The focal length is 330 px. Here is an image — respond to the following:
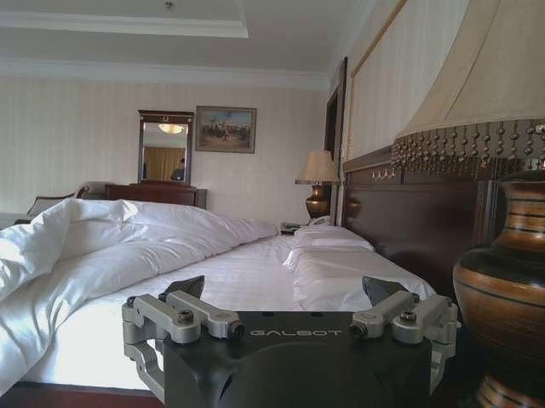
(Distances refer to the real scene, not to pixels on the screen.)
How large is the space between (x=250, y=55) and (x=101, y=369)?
377.2 cm

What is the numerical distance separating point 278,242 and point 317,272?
1173 millimetres

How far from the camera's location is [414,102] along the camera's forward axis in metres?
1.522

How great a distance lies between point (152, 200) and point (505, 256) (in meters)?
4.006

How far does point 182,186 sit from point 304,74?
2178 millimetres

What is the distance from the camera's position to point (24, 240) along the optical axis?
89.8 cm

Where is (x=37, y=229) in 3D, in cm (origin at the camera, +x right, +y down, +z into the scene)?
(-65.9, 6.6, 94.5)

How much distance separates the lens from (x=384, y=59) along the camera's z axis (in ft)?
6.637

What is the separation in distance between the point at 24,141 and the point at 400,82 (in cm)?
493.8

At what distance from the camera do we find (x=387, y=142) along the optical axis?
186.6 centimetres

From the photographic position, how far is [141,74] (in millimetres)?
4444

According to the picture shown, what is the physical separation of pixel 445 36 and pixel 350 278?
99.2 centimetres

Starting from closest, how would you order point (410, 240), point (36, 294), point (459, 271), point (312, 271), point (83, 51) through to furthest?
point (459, 271), point (36, 294), point (312, 271), point (410, 240), point (83, 51)

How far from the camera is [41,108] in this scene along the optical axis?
4.513m

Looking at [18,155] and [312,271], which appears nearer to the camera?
[312,271]

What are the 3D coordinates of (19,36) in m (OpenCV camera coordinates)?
(-2.787, -1.913, 3.713)

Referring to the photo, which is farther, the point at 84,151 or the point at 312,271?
the point at 84,151

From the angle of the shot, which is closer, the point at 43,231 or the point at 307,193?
the point at 43,231

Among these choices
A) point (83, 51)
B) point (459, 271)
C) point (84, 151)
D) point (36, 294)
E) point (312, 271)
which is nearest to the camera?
point (459, 271)

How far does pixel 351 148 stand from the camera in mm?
2825

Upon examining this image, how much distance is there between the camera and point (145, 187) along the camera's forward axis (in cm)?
405.9

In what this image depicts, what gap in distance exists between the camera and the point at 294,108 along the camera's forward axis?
14.506 ft

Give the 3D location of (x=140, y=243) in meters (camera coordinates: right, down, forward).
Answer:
(-0.503, 0.144, 1.309)
